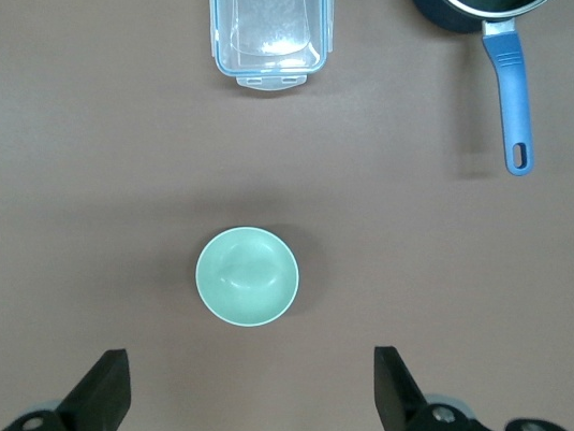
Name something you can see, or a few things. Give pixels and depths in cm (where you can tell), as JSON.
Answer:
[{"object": "green bowl", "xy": [248, 276], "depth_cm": 58.9}, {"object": "clear lidded container", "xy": [271, 12]}, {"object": "brown desk", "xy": [63, 158], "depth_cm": 56.9}]

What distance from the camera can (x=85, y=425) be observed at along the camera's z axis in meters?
0.117

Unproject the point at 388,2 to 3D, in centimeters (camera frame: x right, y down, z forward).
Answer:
(13.1, -27.2, 52.4)

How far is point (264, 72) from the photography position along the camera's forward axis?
481 mm

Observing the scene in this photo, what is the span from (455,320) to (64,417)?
0.576 m

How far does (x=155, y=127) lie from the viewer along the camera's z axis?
1.833 ft

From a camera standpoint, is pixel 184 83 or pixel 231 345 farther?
pixel 231 345

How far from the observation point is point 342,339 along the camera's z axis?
60.5 centimetres

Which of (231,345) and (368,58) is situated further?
(231,345)

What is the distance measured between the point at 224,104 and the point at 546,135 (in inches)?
16.88

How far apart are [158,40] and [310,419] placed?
0.580 meters

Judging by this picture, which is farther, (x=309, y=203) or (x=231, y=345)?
(x=231, y=345)

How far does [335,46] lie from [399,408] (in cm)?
50.1

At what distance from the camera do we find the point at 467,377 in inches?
23.94

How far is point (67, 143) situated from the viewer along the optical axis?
0.565 meters

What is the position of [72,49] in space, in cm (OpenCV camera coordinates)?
(-28.8, -22.2, 54.2)

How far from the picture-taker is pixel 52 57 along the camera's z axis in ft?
1.786

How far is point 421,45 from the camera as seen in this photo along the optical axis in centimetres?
53.2
